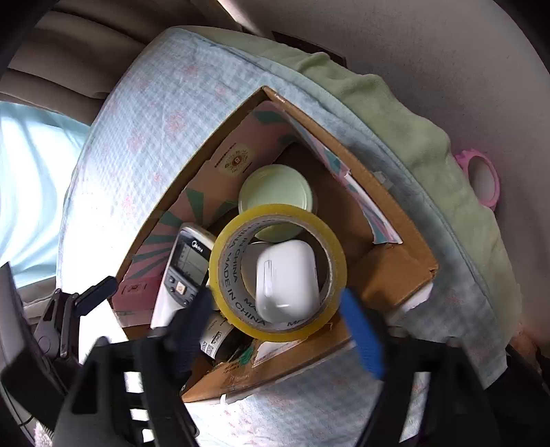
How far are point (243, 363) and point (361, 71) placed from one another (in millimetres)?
570

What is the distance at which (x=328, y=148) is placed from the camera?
11.5 centimetres

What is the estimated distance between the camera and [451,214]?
0.17 metres

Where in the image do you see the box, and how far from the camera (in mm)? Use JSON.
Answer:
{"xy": [395, 275], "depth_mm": 123}

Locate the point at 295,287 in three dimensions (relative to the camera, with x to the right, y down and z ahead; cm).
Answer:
(1.3, 3.5, 13.8)

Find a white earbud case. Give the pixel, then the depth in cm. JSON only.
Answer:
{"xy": [285, 279], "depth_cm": 14.3}

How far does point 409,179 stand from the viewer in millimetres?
174

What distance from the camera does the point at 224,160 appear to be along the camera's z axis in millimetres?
161

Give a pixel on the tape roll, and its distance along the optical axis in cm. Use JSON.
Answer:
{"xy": [275, 209], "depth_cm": 13.6}

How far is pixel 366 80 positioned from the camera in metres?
0.19

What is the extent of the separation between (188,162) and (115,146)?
364mm

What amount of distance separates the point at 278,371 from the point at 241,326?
46 millimetres

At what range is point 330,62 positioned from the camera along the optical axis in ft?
0.72

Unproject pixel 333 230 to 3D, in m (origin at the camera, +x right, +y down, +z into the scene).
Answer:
(0.057, -0.005, 0.201)

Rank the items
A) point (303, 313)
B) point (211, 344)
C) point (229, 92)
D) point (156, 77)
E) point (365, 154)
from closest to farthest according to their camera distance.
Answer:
point (303, 313)
point (365, 154)
point (211, 344)
point (229, 92)
point (156, 77)

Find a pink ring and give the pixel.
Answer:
(481, 179)

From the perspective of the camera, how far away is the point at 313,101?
19.4cm

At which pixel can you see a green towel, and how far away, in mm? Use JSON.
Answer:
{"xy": [395, 113], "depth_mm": 190}

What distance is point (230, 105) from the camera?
23.6 cm

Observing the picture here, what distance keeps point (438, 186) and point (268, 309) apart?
0.700ft

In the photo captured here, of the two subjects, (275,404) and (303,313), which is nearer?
(303,313)

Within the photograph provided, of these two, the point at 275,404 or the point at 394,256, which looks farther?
the point at 275,404
